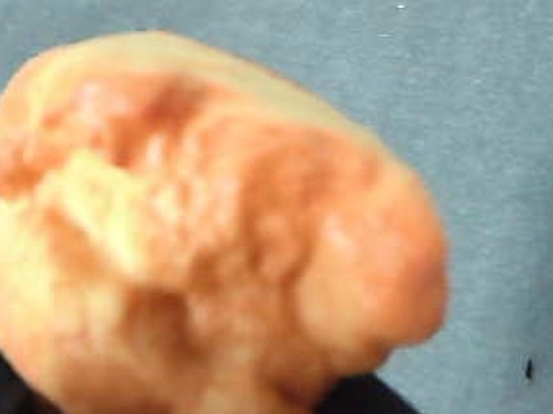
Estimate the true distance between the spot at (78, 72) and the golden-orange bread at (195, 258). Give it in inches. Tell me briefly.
0.9 inches or so.

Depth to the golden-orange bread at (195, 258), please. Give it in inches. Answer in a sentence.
The depth is 3.2 inches.

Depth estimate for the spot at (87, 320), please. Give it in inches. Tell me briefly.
About 3.2 inches from the camera.

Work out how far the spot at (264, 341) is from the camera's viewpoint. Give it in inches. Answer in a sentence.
The camera is 3.3 inches from the spot at (264, 341).

